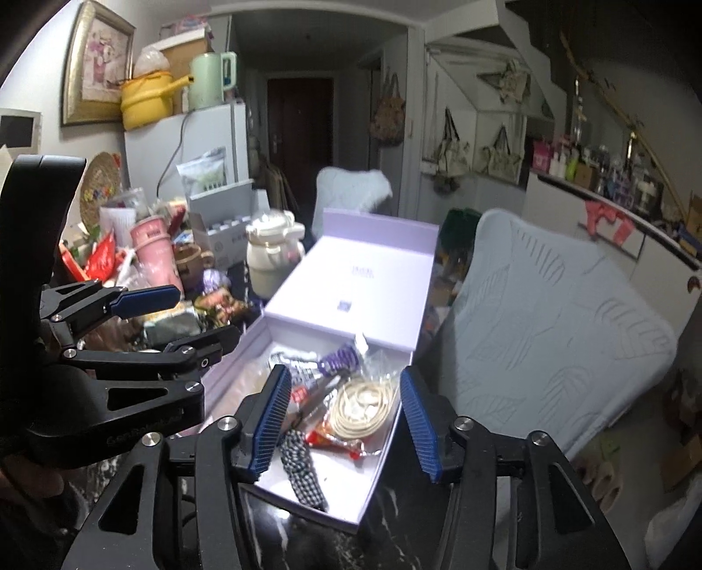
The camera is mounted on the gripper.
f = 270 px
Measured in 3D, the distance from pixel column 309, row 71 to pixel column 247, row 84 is 0.85 m.
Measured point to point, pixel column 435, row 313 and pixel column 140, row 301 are 1.39 m apart.
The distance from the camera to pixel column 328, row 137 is 3.28 m.
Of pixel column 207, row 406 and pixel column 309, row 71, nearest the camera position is pixel column 207, row 406.
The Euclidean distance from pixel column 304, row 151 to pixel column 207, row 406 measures 3.76 m.
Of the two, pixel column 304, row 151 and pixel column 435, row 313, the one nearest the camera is pixel column 435, row 313.
